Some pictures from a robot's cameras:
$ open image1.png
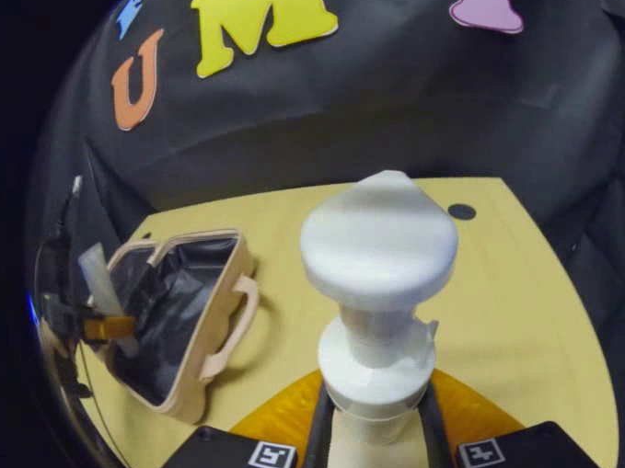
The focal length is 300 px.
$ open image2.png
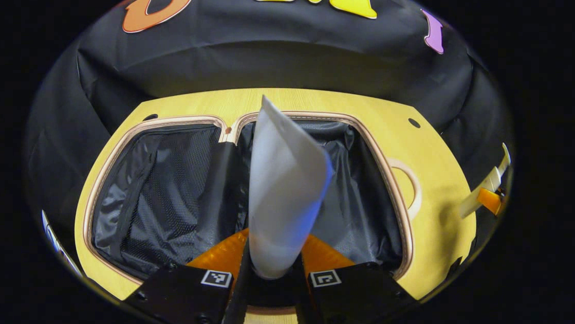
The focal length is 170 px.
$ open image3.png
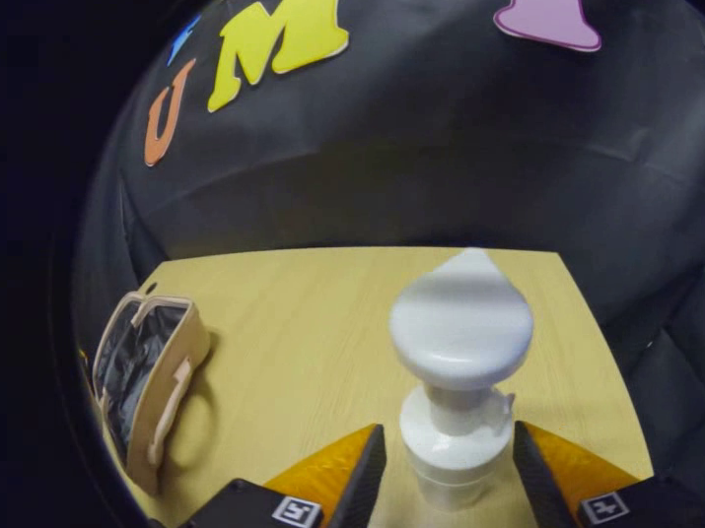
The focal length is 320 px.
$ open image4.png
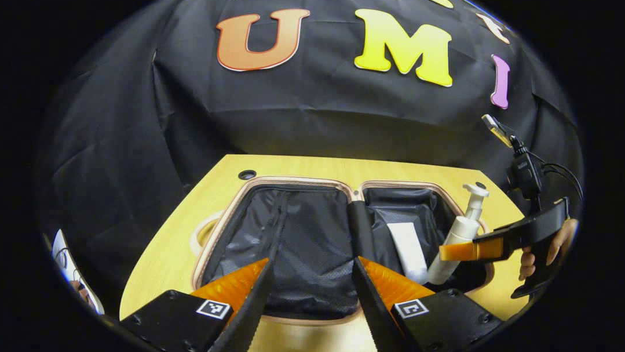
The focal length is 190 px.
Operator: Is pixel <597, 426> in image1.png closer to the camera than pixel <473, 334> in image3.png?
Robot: nope
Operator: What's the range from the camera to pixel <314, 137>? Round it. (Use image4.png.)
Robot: 57 cm
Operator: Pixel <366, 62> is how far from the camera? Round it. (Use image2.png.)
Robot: 36 cm
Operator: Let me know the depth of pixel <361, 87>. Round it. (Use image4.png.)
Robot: 47 cm
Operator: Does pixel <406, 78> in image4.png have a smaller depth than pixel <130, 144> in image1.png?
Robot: yep
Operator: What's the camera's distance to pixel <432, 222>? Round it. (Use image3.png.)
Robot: 57 cm
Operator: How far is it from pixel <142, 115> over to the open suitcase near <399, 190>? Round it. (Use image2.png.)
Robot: 63 cm
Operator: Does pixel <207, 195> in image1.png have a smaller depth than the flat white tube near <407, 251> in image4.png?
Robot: nope
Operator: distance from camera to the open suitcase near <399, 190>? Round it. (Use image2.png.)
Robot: 17 cm
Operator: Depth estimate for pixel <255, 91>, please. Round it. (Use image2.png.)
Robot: 42 cm
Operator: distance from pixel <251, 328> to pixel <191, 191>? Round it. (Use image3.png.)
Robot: 43 cm
